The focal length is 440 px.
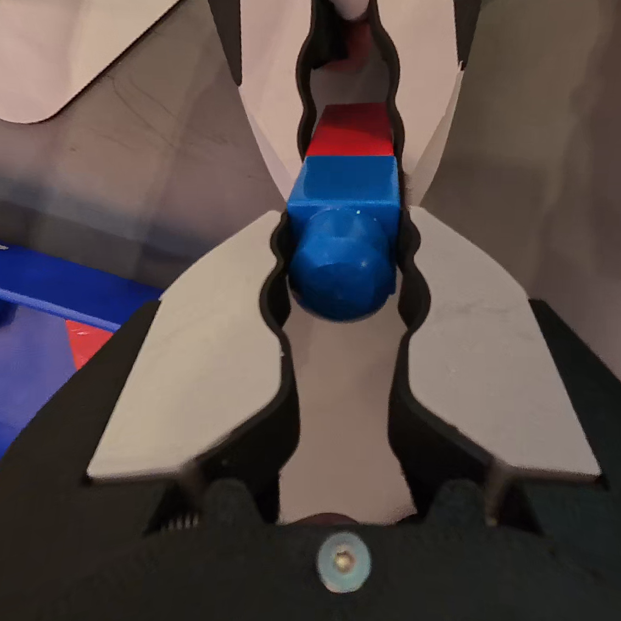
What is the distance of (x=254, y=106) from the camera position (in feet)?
0.516

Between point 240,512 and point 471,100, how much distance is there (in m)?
0.276

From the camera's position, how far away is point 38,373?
0.992ft

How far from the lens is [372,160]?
0.139m

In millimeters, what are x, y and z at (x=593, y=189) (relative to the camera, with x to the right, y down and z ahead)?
(192, -83, 274)

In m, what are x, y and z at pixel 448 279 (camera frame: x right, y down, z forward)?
(0.031, -0.008, 0.096)

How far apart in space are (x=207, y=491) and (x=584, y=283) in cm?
30.8

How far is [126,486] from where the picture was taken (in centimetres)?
6.6

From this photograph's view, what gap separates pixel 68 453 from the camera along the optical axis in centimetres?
7.0

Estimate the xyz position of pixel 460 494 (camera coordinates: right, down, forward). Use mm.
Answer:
(20, 24, 60)

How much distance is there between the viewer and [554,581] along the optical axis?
0.163 ft

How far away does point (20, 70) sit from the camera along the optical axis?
249 mm

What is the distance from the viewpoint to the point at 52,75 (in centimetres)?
25.0

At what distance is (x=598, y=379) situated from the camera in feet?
0.241
